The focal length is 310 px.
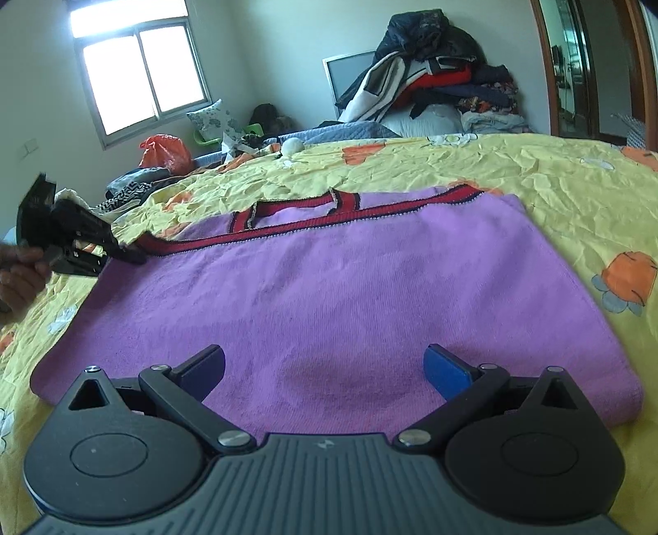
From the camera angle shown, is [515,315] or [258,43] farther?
[258,43]

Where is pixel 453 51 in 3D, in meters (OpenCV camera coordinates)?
(0.725, -1.278, 1.297)

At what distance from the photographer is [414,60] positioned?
1460 millimetres

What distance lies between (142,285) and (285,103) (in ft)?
9.462

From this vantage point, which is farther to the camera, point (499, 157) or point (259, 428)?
point (499, 157)

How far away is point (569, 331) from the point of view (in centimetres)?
12.8

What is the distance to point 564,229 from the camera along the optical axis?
0.207 m

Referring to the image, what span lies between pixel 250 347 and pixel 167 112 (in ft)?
8.509

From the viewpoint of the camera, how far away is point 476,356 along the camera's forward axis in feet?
0.462

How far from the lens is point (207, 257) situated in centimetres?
31.5

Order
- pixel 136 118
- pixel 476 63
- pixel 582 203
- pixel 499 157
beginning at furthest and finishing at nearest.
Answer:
1. pixel 136 118
2. pixel 476 63
3. pixel 499 157
4. pixel 582 203

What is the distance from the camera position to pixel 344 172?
484 mm

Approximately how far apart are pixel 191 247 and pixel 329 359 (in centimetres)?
25.9

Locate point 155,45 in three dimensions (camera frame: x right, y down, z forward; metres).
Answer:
(-1.432, -1.936, 1.727)

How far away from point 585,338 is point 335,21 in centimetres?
276.9

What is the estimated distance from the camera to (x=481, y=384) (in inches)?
2.98

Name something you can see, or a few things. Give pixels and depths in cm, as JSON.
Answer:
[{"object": "orange bag", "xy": [164, 152], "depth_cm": 136.8}, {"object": "yellow bedsheet", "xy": [554, 185], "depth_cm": 27.5}, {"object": "purple knitted garment", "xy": [350, 288], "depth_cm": 21.6}, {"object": "white ball", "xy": [292, 146], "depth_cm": 73.2}]

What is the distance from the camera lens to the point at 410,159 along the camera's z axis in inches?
18.58
